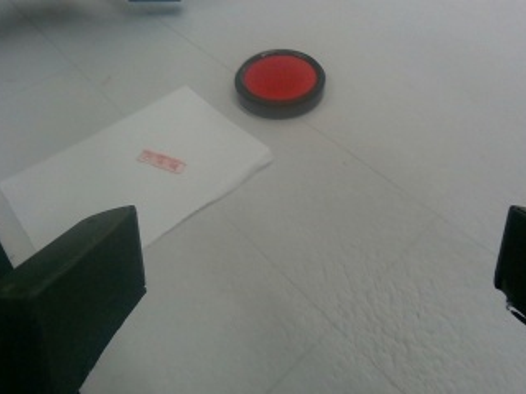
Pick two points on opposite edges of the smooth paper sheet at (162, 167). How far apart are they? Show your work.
Real size ≈ 14.9 cm
Edge pixels: (28, 237), (239, 127)
Size in pixels = √((239 − 28)² + (237 − 127)²) = 238 px
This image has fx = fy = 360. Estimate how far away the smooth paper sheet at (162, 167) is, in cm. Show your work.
Distance = focal length × real size ÷ size in pixels = 360 × 14.9 ÷ 238 = 22.5 cm
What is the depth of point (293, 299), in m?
0.187
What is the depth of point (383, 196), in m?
0.222
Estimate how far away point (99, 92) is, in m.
0.285
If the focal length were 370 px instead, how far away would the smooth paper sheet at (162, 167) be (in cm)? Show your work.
Distance = focal length × real size ÷ size in pixels = 370 × 14.9 ÷ 238 = 23.2 cm
